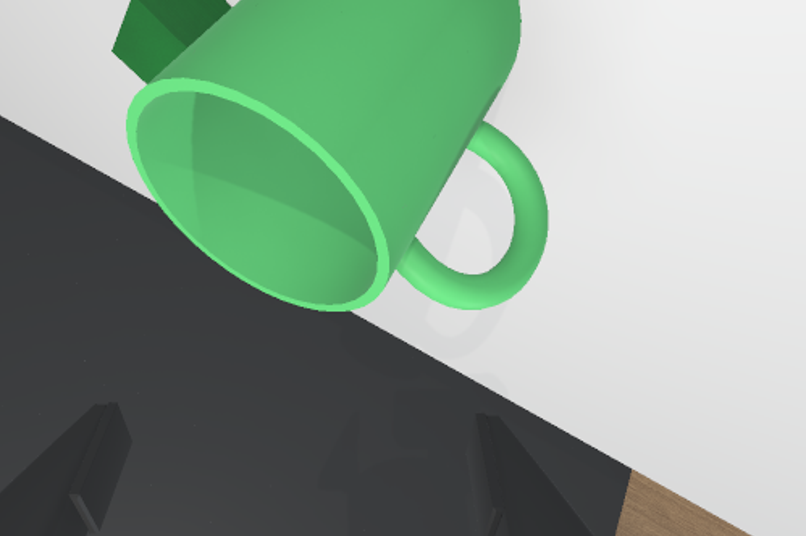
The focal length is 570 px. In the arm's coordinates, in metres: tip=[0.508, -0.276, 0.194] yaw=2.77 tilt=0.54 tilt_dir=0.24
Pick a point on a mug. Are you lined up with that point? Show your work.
Mug: at (365, 94)
Spot straight below the gripper: (523, 44)
Gap right in the picture ≈ -0.017 m
Gap up in the picture ≈ 0.028 m (as if seen from straight overhead; perspective puts the point's pixel below the landing spot)
Picture right, in the arm's axes = (cos(yaw), sin(yaw)) = (cos(2.77), sin(2.77)) = (-0.932, 0.363)
Picture up, in the arm's axes = (-sin(yaw), cos(yaw)) = (-0.363, -0.932)
Move = gap right · picture right + gap up · picture up = -0.017 · (-0.932, 0.363) + 0.028 · (-0.363, -0.932) = (0.006, -0.032) m
Goal = tip + move = (0.508, -0.276) + (0.006, -0.032) = (0.514, -0.308) m
Distance to move = √(0.006² + (-0.032)²) = 0.033 m
Lined up (within 0.02 m)? 0.033 ≥ 0.02, so no
